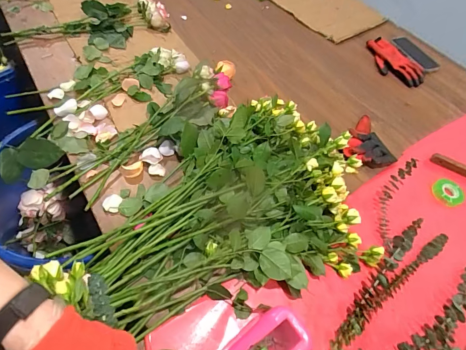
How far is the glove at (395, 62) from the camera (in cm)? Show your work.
Edge pixels: (366, 42), (420, 84)
Physical span ≈ 20.7 cm
Span in the image = sqrt((420 - 366)^2 + (84 - 42)^2) = 68 px
Focal length ≈ 320 px
Depth = focal length * physical span / span in the image = 320 * 20.7 / 68 = 97.4 cm
